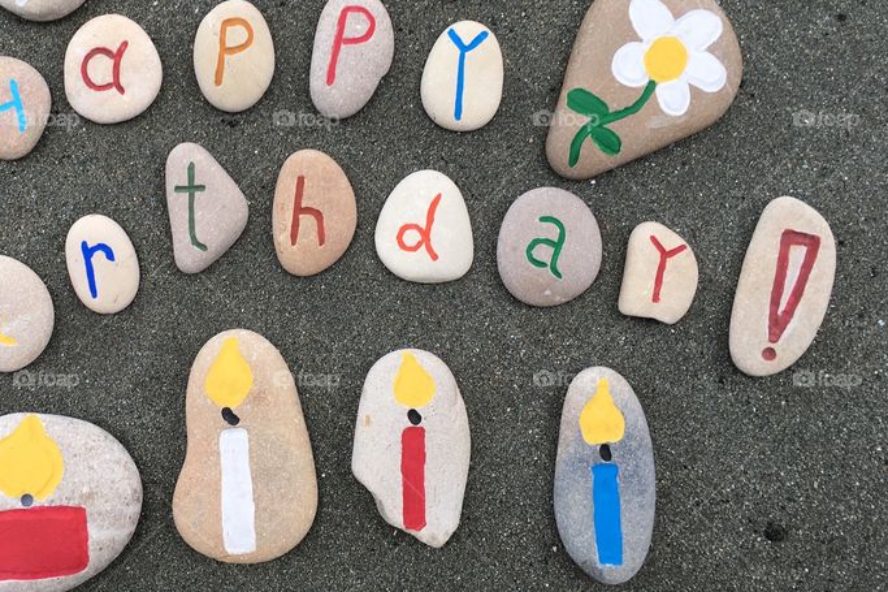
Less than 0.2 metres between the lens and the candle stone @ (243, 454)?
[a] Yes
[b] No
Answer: b
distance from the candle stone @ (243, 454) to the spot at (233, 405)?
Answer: 0.015 metres
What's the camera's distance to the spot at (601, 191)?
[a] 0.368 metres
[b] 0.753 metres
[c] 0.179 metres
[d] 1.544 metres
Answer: a
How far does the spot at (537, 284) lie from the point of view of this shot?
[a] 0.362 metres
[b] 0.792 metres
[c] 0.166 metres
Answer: a
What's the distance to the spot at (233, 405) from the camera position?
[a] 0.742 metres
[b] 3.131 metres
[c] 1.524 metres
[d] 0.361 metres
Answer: d
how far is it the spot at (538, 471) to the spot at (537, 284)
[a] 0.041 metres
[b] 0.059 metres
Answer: b
